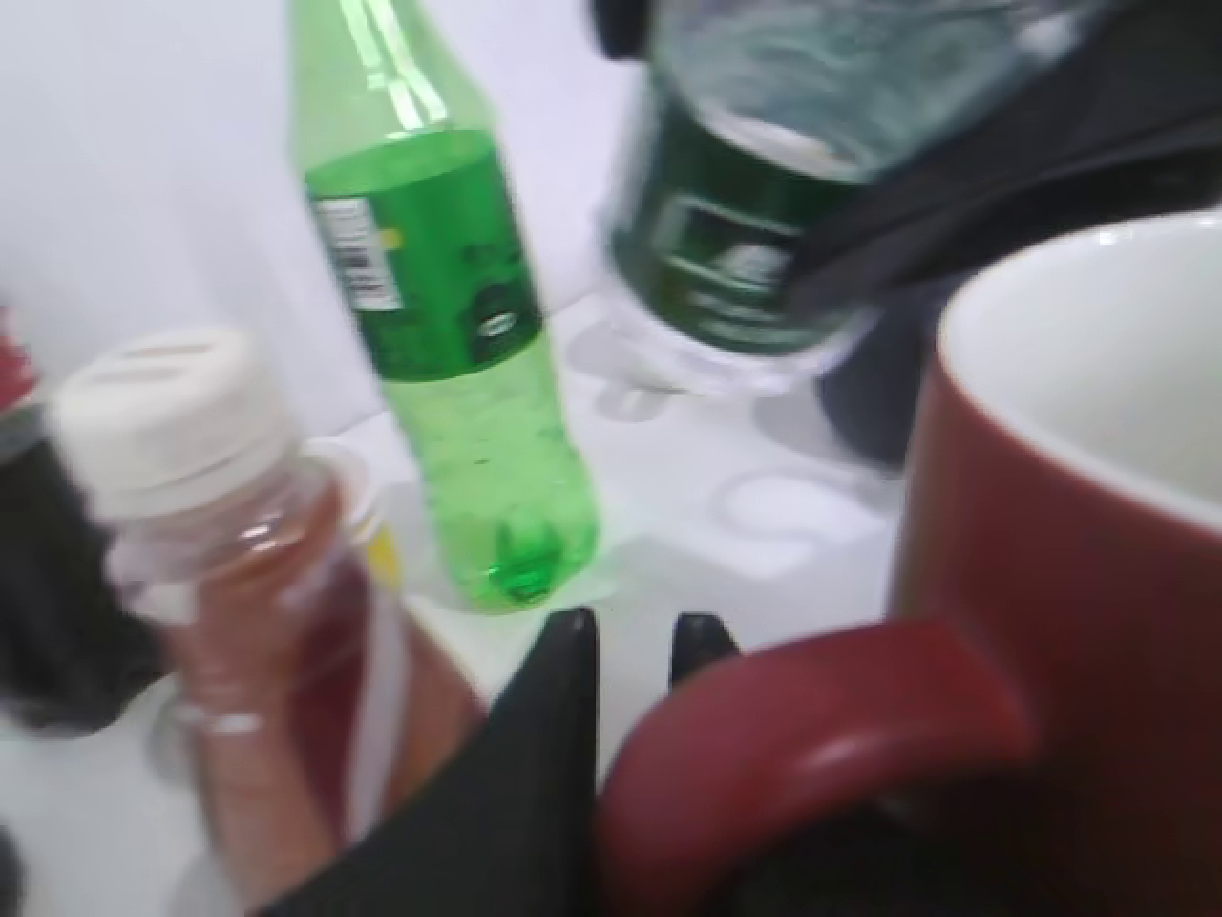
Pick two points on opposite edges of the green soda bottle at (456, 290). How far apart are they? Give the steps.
Real size: about 5.3 cm
Edges: (353, 319), (530, 270)
Apparent size = sqrt((530 - 353)^2 + (319 - 270)^2) = 184 px
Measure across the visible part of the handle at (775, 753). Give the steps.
Real size: about 3.5 cm
Edges: (599, 833), (991, 657)
Apparent size = sqrt((991 - 599)^2 + (833 - 657)^2) = 430 px
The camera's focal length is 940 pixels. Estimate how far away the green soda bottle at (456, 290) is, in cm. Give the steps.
Depth = focal length * real size / apparent size = 940 * 5.3 / 184 = 27.1 cm
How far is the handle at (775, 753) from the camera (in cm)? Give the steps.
Depth = focal length * real size / apparent size = 940 * 3.5 / 430 = 7.7 cm
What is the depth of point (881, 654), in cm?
7.8
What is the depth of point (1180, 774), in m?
0.070
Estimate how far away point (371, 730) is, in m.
0.154
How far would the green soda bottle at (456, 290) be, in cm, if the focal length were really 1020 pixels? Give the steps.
Depth = focal length * real size / apparent size = 1020 * 5.3 / 184 = 29.4 cm
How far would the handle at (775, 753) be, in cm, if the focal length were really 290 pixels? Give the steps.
Depth = focal length * real size / apparent size = 290 * 3.5 / 430 = 2.4 cm
